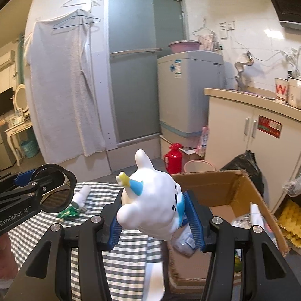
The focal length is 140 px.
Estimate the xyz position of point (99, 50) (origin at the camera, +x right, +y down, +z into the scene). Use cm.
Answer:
(-44.3, -85.6, 94.8)

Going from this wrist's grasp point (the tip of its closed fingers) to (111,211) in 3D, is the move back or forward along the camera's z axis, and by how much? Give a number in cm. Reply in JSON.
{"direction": "back", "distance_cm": 4.6}

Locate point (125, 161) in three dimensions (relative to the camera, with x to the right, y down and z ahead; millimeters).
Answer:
(-260, 117, 1494)

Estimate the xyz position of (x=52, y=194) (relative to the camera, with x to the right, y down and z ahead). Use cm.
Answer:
(-12.0, 5.2, 13.9)

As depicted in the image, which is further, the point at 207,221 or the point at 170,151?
the point at 170,151

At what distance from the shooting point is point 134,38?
103.4 cm

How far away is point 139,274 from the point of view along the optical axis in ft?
0.729

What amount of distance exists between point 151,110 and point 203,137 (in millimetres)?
615

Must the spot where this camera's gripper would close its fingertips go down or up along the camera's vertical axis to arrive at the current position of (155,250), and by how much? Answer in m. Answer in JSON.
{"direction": "down", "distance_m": 0.190}

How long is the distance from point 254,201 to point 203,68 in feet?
3.180

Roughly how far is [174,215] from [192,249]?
0.268 m

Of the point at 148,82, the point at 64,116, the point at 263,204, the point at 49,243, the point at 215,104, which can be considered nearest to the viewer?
the point at 49,243

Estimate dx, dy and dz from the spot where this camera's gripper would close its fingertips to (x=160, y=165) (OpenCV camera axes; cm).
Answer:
(10.0, 11.2, 138.8)

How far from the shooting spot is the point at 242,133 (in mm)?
720

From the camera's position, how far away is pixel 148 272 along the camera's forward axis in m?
0.234

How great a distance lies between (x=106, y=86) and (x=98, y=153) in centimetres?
61.7

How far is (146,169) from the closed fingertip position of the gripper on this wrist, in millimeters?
45

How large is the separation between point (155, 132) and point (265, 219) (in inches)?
53.88

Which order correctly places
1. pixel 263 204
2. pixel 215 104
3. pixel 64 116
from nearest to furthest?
pixel 263 204 → pixel 215 104 → pixel 64 116

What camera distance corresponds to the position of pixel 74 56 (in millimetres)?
827

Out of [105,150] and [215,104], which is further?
[105,150]

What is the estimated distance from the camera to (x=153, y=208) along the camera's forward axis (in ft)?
0.261

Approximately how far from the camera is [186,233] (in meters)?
0.301

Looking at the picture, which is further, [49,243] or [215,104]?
[215,104]

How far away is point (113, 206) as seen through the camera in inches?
3.39

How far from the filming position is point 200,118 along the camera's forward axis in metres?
1.042

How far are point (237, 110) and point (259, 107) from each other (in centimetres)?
15.7
